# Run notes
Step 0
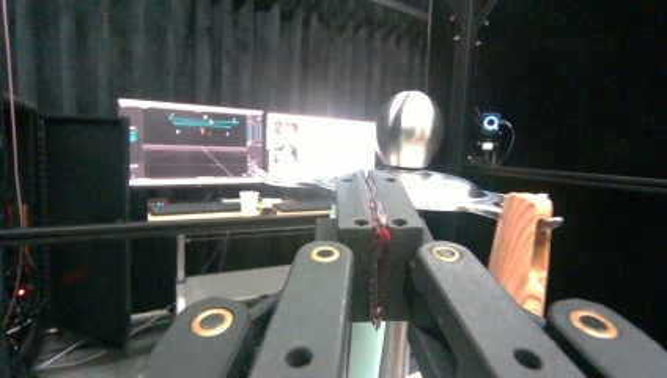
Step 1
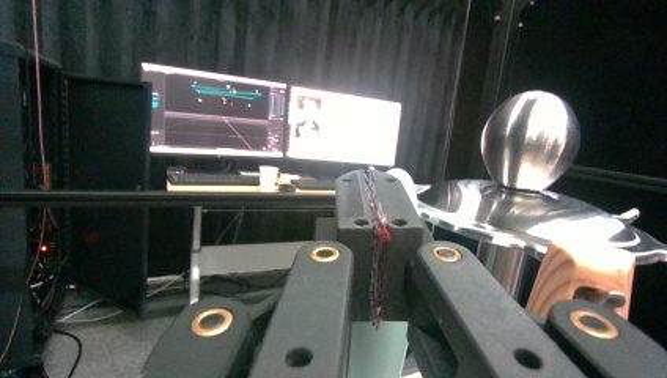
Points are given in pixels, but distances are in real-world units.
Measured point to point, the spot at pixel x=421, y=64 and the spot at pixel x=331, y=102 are 0.98 m apart.
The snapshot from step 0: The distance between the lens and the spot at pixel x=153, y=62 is 1.73 m.
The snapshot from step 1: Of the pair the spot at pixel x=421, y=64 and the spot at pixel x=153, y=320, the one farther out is the spot at pixel x=421, y=64.
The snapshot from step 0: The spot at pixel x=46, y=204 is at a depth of 1.57 m.
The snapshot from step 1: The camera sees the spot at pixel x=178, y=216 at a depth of 1.89 m.
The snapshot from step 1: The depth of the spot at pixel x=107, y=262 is 1.54 m.
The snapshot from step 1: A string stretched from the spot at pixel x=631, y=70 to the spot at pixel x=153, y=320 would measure 2.12 m.
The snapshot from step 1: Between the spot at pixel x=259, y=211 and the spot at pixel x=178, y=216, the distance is 0.45 m.
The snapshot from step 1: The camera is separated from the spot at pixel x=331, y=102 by 1.66 m.
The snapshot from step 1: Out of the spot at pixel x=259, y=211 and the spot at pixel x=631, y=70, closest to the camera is the spot at pixel x=631, y=70.
